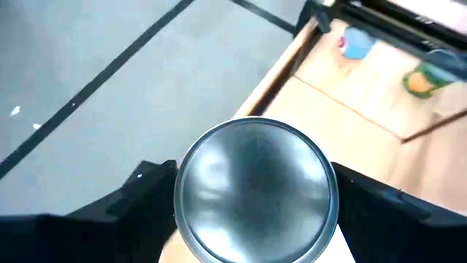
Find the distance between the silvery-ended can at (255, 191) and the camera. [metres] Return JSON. {"answer_m": 0.091}
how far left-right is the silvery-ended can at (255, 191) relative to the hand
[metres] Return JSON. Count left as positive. {"left_m": 0.002}
